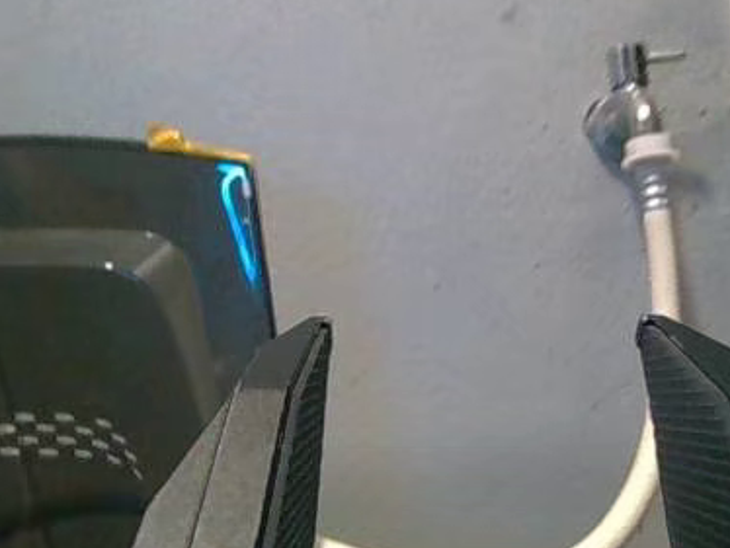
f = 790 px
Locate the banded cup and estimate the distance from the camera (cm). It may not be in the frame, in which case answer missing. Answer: missing
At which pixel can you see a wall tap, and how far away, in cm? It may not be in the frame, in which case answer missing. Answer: (631,119), 52 centimetres
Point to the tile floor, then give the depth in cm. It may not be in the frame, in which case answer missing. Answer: missing
